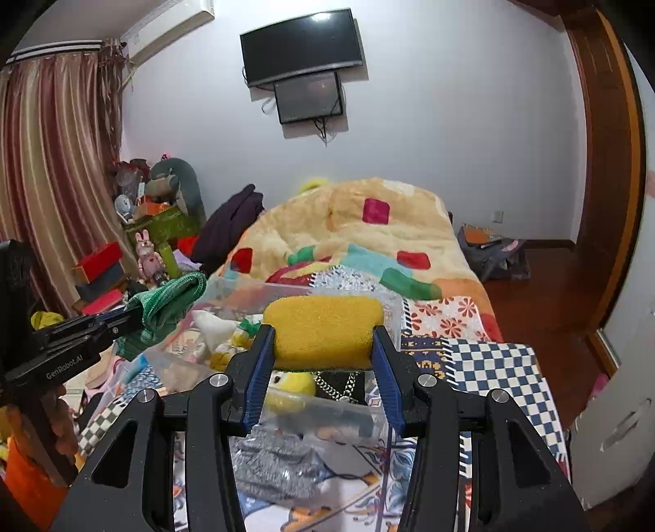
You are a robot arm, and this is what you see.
From the lens, the yellow sponge at pixel <324, 327> is about 5 inches away.
Of the patterned patchwork cover at pixel <491, 368> and the grey knitted cloth at pixel <278, 463>, the shallower in depth is the grey knitted cloth.
The distance from the point at <258, 250> to the patterned patchwork cover at pixel <491, 368> is 28 inches.
The range from the camera to the point at <257, 172> is 63 inches.
Between the point at <530, 185> and the point at <385, 194>, the nearer to the camera turns out to be the point at <385, 194>.
As for the point at <130, 140> and the point at <346, 117>, the farther away is the point at <130, 140>.
